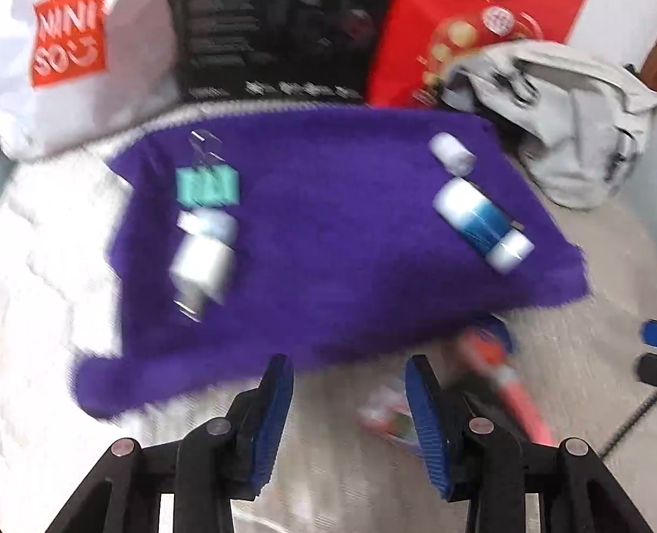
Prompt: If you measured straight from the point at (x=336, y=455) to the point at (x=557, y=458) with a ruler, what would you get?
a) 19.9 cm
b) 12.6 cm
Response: b) 12.6 cm

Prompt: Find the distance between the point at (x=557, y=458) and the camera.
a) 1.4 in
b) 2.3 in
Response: b) 2.3 in

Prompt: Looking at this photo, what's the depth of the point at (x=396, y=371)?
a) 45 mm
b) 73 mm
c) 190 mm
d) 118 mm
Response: c) 190 mm

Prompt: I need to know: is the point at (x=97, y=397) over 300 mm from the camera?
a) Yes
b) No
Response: b) No

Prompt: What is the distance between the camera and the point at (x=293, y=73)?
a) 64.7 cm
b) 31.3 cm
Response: b) 31.3 cm

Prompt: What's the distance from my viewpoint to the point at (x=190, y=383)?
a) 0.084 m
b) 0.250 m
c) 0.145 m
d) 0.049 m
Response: c) 0.145 m

